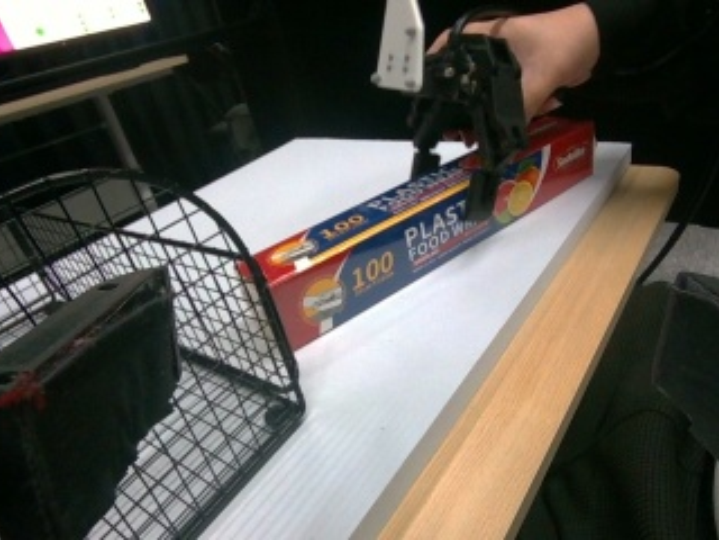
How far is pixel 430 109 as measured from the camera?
1.305 ft

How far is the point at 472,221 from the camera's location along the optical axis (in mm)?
373

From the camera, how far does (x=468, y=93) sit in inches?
13.92

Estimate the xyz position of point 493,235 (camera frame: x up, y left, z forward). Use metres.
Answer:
(0.029, -0.111, 0.401)

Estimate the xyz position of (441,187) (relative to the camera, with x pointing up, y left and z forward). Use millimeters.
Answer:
(63, -63, 372)

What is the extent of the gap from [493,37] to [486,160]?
0.319 ft

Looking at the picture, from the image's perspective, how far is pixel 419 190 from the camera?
37.5cm

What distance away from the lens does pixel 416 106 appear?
408mm

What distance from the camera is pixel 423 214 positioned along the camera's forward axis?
1.146ft

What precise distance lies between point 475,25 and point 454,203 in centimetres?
14.2

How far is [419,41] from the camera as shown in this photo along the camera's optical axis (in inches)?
13.18

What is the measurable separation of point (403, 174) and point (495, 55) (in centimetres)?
23.0

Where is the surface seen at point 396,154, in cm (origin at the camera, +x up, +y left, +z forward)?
(14.8, -4.8, 62.3)

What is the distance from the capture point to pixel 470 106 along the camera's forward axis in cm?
35.8

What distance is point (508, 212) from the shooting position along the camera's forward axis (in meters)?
0.404
